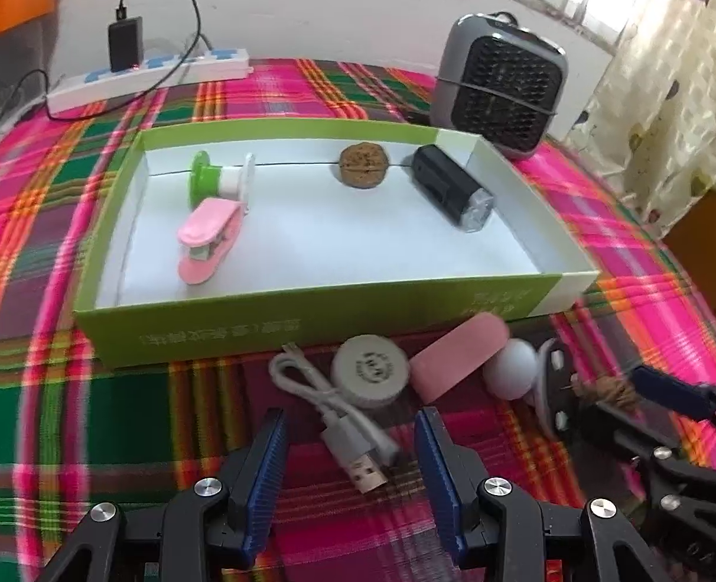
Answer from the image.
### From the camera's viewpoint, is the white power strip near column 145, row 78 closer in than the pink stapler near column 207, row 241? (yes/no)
No

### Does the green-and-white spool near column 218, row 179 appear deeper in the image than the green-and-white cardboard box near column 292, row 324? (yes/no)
Yes

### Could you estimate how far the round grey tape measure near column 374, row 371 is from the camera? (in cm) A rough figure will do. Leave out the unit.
12

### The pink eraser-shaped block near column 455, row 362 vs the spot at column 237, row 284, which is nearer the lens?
pink eraser-shaped block near column 455, row 362

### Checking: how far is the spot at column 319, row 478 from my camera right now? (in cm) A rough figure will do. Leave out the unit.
11

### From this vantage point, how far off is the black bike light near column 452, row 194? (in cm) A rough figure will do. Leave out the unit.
21

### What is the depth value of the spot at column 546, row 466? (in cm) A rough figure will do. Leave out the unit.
13

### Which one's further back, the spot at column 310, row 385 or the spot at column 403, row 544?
spot at column 310, row 385

